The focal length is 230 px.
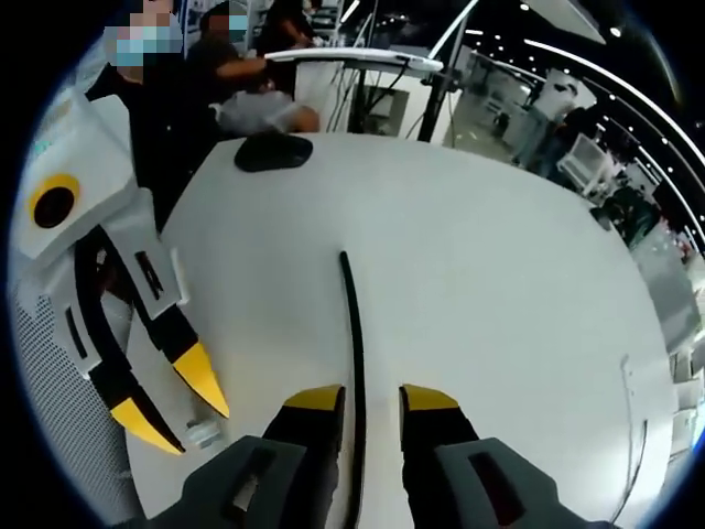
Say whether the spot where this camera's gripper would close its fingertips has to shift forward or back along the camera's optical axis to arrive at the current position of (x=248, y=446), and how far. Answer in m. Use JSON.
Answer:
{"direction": "back", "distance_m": 0.075}

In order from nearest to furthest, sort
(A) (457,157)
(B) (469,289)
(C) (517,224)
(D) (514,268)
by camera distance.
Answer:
(B) (469,289)
(D) (514,268)
(C) (517,224)
(A) (457,157)

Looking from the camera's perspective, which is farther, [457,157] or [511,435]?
[457,157]

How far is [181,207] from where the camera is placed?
0.198m

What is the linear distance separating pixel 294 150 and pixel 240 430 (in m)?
0.277

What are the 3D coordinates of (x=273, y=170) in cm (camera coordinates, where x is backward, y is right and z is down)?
(-24.7, -10.9, -12.6)

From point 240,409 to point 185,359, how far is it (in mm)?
52

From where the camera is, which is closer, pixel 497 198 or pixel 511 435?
pixel 511 435

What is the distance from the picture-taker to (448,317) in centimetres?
17.4

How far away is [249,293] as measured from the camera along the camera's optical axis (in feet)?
0.523

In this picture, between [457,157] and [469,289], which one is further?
[457,157]

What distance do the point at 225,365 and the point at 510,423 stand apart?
214 mm

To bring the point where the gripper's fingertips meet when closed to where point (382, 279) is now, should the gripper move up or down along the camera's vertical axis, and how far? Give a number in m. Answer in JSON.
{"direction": "up", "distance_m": 0.058}

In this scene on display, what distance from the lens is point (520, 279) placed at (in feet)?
0.691

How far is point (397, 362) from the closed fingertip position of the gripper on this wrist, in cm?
3.0

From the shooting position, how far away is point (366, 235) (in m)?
0.208

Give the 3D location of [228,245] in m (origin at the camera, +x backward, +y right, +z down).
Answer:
(-0.180, -0.119, -0.026)

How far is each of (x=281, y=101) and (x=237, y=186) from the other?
90.5cm

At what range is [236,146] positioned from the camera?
10.97 inches

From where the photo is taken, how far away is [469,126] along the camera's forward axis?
2907 millimetres

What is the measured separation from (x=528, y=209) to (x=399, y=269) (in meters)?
0.282

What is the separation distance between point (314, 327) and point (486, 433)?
0.149 metres

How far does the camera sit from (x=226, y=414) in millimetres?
104

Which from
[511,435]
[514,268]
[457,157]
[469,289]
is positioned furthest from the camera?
[457,157]

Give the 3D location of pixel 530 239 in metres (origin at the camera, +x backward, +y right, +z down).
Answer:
(-0.256, 0.227, -0.047)

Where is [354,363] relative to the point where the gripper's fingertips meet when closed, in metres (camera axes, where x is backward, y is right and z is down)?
(-0.019, -0.010, -0.004)

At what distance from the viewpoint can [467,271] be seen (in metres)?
0.203
